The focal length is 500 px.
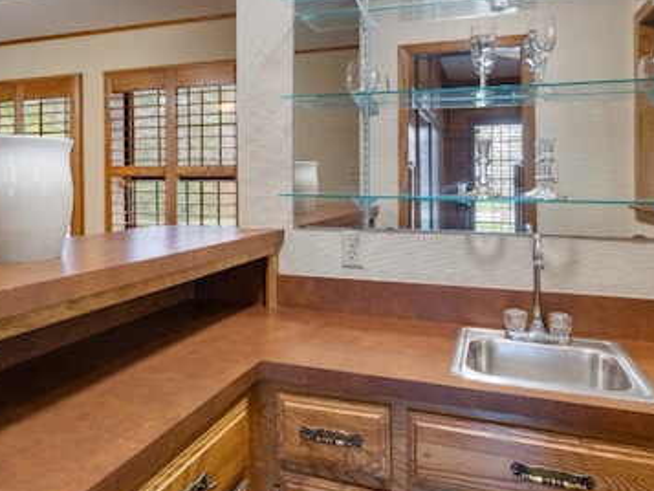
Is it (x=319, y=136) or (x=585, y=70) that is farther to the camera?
(x=319, y=136)

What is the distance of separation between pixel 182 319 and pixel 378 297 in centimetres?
62

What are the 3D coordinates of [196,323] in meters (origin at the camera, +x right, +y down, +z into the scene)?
(-0.40, 0.23, 1.56)

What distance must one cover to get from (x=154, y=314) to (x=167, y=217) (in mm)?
2453

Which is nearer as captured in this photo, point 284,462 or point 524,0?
point 284,462

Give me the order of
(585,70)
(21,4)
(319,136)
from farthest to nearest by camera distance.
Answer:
(21,4), (319,136), (585,70)

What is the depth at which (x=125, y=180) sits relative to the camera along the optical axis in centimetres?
402

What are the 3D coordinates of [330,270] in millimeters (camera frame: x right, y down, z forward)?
(11, 74, 1704)

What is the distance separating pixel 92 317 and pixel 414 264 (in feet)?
3.14

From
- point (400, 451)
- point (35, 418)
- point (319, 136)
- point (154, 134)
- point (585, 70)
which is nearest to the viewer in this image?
point (35, 418)

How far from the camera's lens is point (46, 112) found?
4166mm

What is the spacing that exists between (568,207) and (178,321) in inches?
48.2

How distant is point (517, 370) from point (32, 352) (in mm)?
1245

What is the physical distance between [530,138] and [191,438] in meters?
1.24

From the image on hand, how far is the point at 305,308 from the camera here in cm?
172

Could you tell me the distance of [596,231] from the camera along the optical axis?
145 cm

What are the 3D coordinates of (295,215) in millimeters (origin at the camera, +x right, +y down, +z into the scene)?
(-109, -112, 1743)

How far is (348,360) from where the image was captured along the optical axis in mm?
1236

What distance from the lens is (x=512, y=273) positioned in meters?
1.50

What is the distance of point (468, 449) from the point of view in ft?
3.54

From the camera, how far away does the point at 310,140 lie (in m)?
1.70

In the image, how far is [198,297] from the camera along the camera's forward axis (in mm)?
1841

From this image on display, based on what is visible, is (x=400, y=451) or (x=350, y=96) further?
(x=350, y=96)
